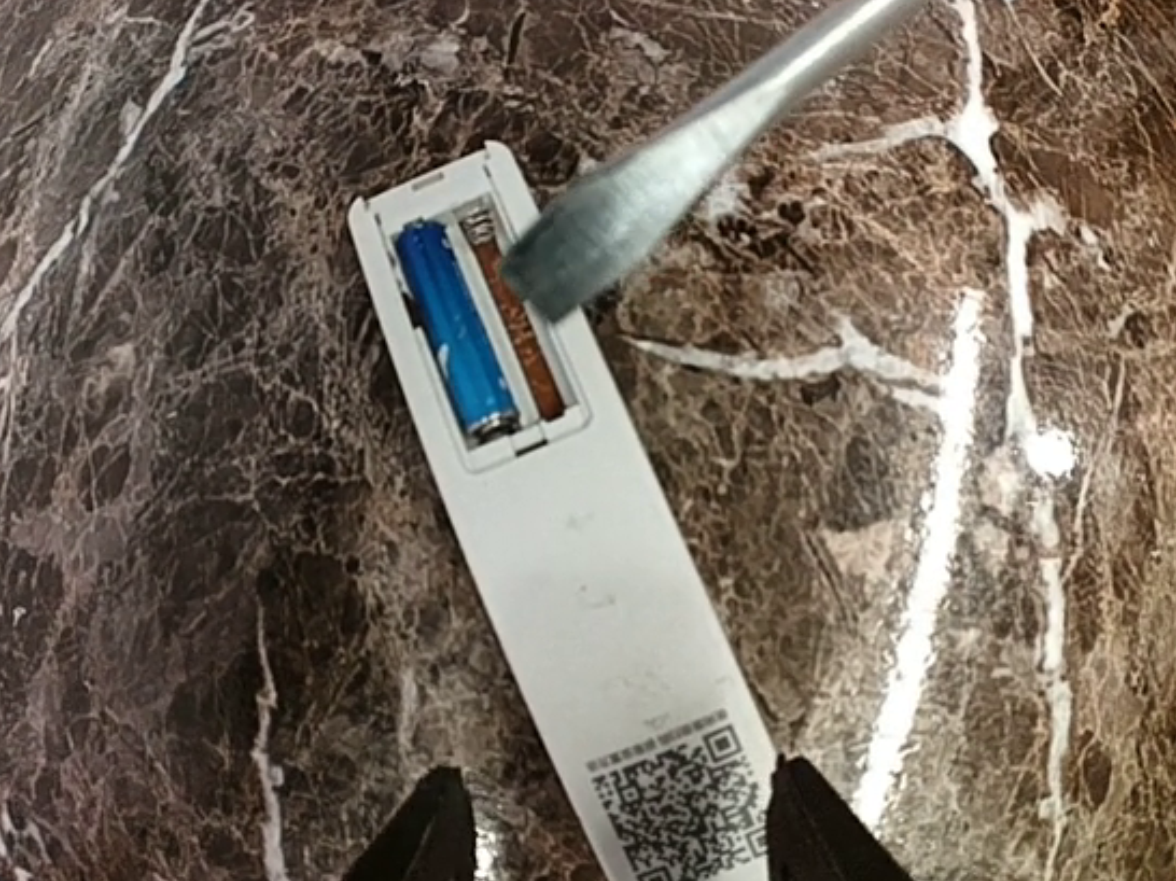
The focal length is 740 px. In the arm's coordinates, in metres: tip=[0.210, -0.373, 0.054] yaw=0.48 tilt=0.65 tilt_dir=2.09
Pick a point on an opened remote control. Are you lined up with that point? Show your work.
Opened remote control: at (580, 597)
Where the gripper would land if lowered straight down: (625, 762)
Error right in the picture ≈ -0.007 m
Error up in the picture ≈ 0.028 m
Picture right, in the arm's axes = (cos(yaw), sin(yaw)) = (cos(0.48), sin(0.48)) = (0.887, 0.462)
Picture up, in the arm's axes = (-sin(yaw), cos(yaw)) = (-0.462, 0.887)
Move = error right · picture right + error up · picture up = -0.007 · (0.887, 0.462) + 0.028 · (-0.462, 0.887) = (-0.019, 0.022) m
Target = tip + move = (0.210, -0.373) + (-0.019, 0.022) = (0.191, -0.351) m
Distance to move = √((-0.019)² + 0.022²) = 0.029 m
Lined up (within 0.02 m)? 0.029 ≥ 0.02, so no
